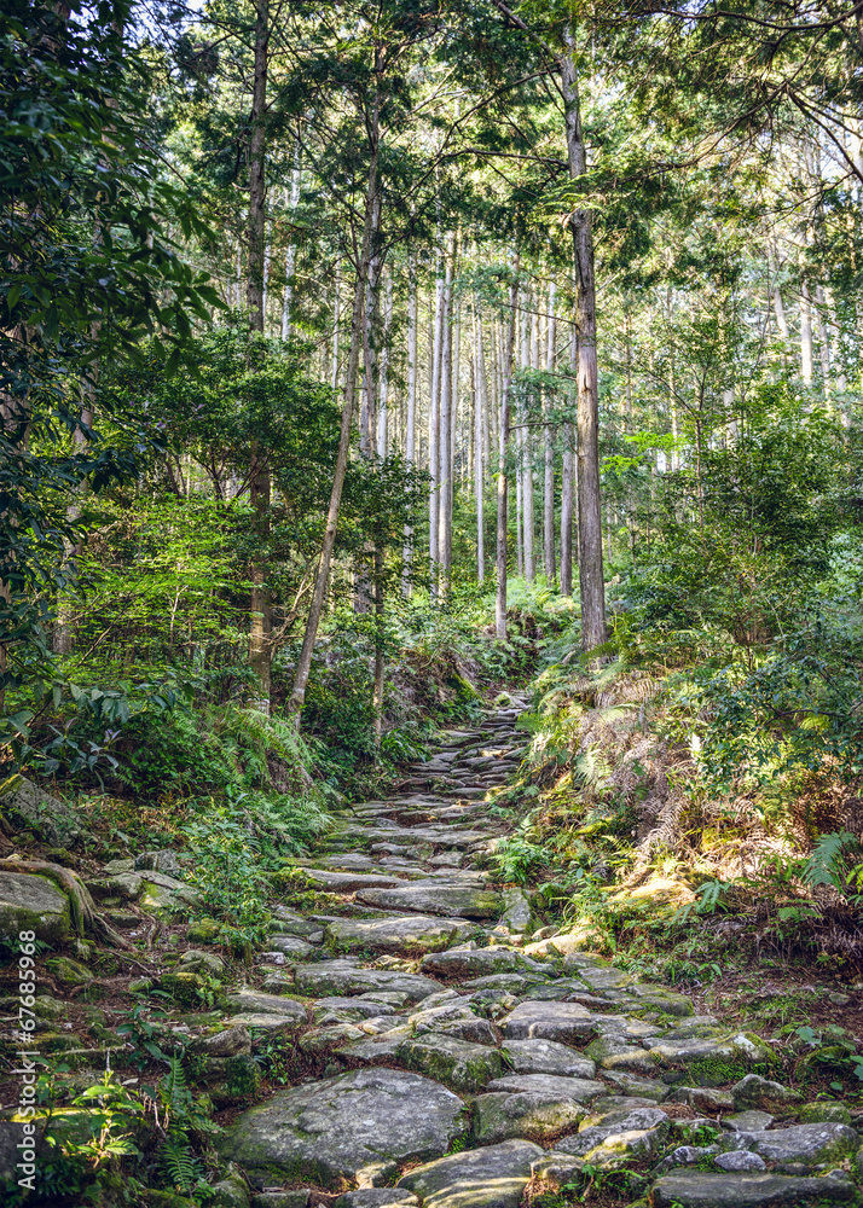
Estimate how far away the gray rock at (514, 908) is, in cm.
578.5
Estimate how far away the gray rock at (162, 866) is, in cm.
514.1
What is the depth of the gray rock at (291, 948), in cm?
502.3
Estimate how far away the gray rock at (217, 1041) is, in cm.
327.3
